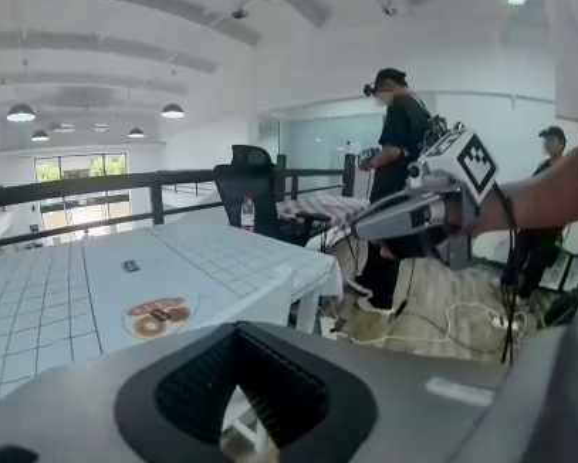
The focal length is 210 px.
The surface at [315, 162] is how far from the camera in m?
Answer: Estimated at 4.57 meters.
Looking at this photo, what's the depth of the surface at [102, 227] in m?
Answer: I'd say 0.80 meters.
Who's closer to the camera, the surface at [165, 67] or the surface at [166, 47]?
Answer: Pretty sure it's the surface at [166, 47].
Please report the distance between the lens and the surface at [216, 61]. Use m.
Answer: Around 3.56 meters.
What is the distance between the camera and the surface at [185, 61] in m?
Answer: The camera is 3.29 meters from the surface at [185, 61].
